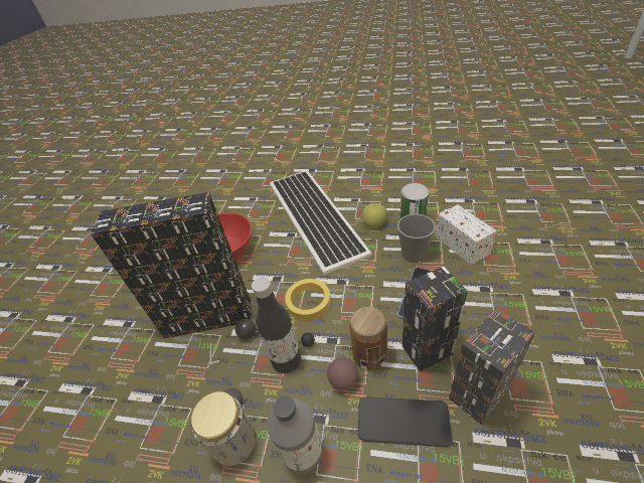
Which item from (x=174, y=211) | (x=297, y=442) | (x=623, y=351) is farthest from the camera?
(x=623, y=351)

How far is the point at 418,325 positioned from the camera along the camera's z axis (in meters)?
0.636

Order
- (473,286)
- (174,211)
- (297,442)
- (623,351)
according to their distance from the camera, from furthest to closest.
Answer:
(473,286) > (623,351) > (174,211) > (297,442)

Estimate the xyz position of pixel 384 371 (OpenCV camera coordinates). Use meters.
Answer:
(0.118, 0.245, 0.717)

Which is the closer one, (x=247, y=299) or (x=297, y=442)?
(x=297, y=442)

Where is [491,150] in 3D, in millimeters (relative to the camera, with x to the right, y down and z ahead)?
(545, -293, 1224)

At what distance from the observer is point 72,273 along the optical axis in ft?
3.335

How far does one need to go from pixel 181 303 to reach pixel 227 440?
296 mm

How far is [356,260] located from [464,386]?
39.6 cm

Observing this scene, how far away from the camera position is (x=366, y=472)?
1.964 ft

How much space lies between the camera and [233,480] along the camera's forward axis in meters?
0.611

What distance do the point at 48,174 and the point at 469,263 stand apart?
4.957 feet

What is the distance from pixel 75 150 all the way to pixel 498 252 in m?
1.624

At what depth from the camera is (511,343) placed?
0.542 metres

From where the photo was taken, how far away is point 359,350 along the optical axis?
68.2 centimetres

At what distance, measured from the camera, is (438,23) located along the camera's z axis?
228.8 centimetres

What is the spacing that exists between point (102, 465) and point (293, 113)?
4.402 feet

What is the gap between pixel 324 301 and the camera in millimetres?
824

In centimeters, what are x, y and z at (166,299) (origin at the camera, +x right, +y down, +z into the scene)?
(-30.5, 11.3, 74.7)

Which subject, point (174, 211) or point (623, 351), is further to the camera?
point (623, 351)

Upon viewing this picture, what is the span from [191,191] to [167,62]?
150.5 centimetres

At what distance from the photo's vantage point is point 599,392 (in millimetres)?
647
